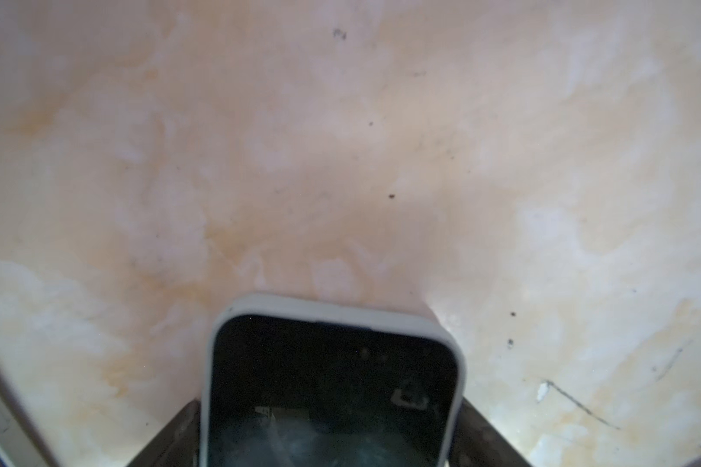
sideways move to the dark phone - Left 0.4 centimeters.
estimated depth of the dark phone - 8.0 centimeters.
